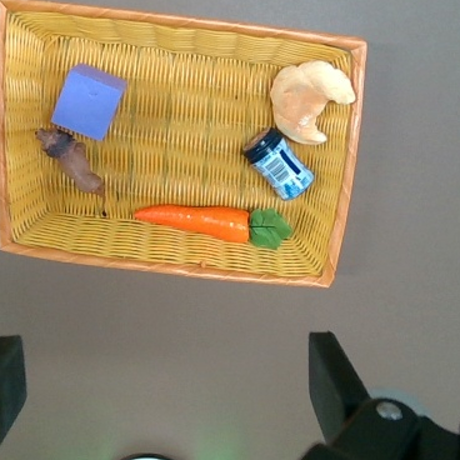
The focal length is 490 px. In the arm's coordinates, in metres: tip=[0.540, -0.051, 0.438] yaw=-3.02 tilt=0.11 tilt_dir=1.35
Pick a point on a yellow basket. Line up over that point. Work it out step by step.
Yellow basket: at (199, 75)
Going straight down, the gripper lands at: (200, 137)
Gap right in the image ≈ -0.001 m
Gap up in the image ≈ 0.074 m
Image right, in the arm's axes = (cos(yaw), sin(yaw)) = (cos(-3.02), sin(-3.02)) = (-0.993, -0.121)
Image up, in the arm's axes = (-sin(yaw), cos(yaw)) = (0.121, -0.993)
Move = gap right * image right + gap up * image up = -0.001 * (-0.993, -0.121) + 0.074 * (0.121, -0.993) = (0.010, -0.073) m
Target = tip + move = (0.540, -0.051) + (0.010, -0.073) = (0.550, -0.124) m
Length of the move = sqrt(0.010^2 + (-0.073)^2) = 0.074 m
Lined up before moving (within 0.02 m)? 0.074 >= 0.02, so no
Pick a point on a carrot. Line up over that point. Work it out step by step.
Carrot: at (220, 221)
Going straight down, the gripper lands at: (200, 137)
Gap right in the image ≈ 0.024 m
Gap up in the image ≈ -0.098 m
Image right, in the arm's axes = (cos(yaw), sin(yaw)) = (cos(-3.02), sin(-3.02)) = (-0.993, -0.121)
Image up, in the arm's axes = (-sin(yaw), cos(yaw)) = (0.121, -0.993)
Move = gap right * image right + gap up * image up = 0.024 * (-0.993, -0.121) + (-0.098) * (0.121, -0.993) = (-0.036, 0.094) m
Target = tip + move = (0.540, -0.051) + (-0.036, 0.094) = (0.504, 0.043) m
Length of the move = sqrt((-0.036)^2 + 0.094^2) = 0.101 m
Lined up before moving (within 0.02 m)? 0.101 >= 0.02, so no
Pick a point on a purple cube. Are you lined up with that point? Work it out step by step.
Purple cube: at (90, 96)
Going straight down, the gripper lands at: (200, 137)
Gap right in the image ≈ -0.114 m
Gap up in the image ≈ 0.054 m
Image right, in the arm's axes = (cos(yaw), sin(yaw)) = (cos(-3.02), sin(-3.02)) = (-0.993, -0.121)
Image up, in the arm's axes = (-sin(yaw), cos(yaw)) = (0.121, -0.993)
Move = gap right * image right + gap up * image up = -0.114 * (-0.993, -0.121) + 0.054 * (0.121, -0.993) = (0.120, -0.040) m
Target = tip + move = (0.540, -0.051) + (0.120, -0.040) = (0.660, -0.091) m
Length of the move = sqrt(0.120^2 + (-0.040)^2) = 0.126 m
Lined up (within 0.02 m)? 0.126 >= 0.02, so no
